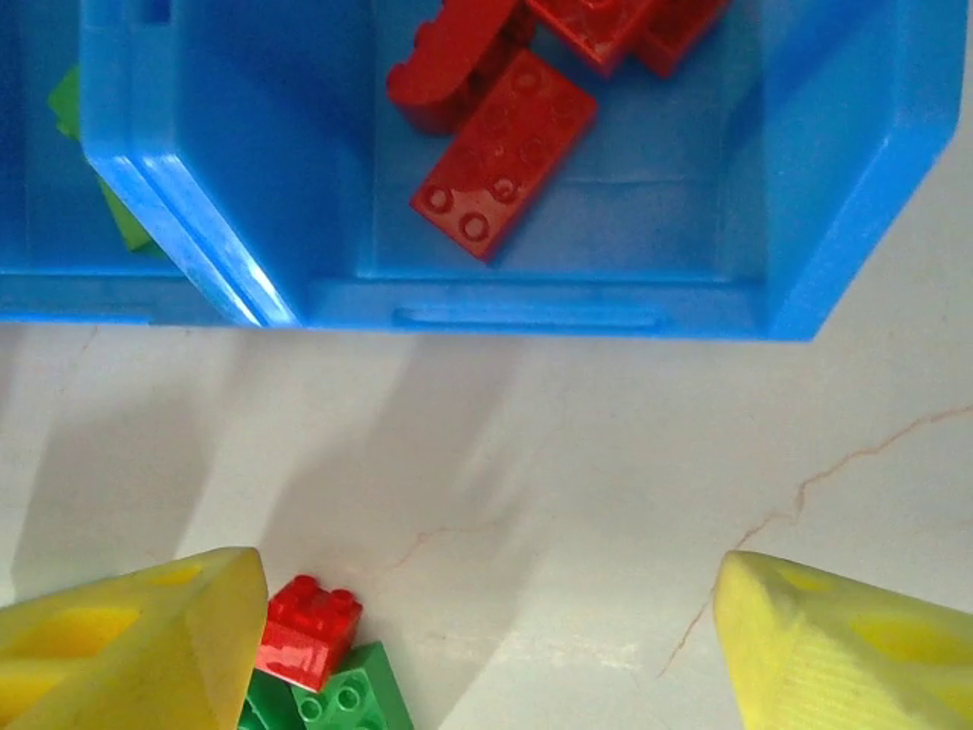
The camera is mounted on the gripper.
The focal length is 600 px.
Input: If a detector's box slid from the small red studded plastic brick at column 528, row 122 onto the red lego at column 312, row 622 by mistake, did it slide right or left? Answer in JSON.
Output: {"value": "left"}
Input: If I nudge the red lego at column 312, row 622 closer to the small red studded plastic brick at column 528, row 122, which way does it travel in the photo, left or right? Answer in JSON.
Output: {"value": "right"}
